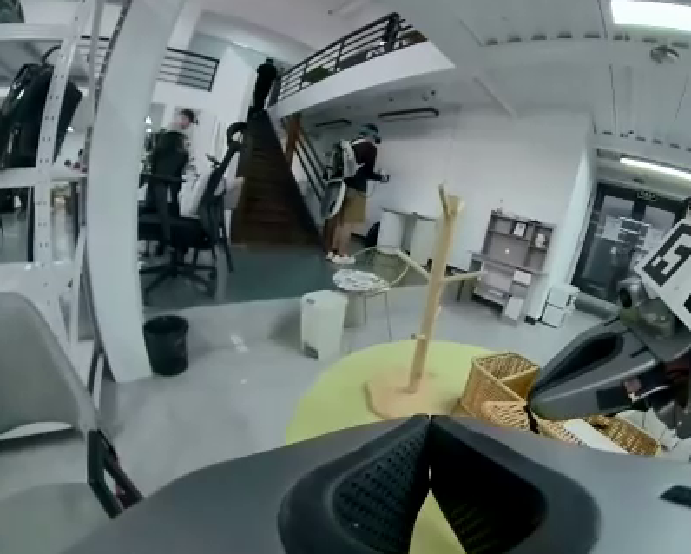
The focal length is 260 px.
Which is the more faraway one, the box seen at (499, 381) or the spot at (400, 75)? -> Farther: the spot at (400, 75)
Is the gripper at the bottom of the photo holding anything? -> No, its dark fingers are closed together and nothing can be seen held between them.
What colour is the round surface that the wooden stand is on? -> Yellow-green
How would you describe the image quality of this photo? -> It is somewhat soft and blurry, with wide-angle distortion that makes straight lines look curved.
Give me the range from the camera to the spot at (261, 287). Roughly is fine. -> The spot at (261, 287) sits about 7 ft away.
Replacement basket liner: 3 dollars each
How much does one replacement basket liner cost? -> 3 dollars
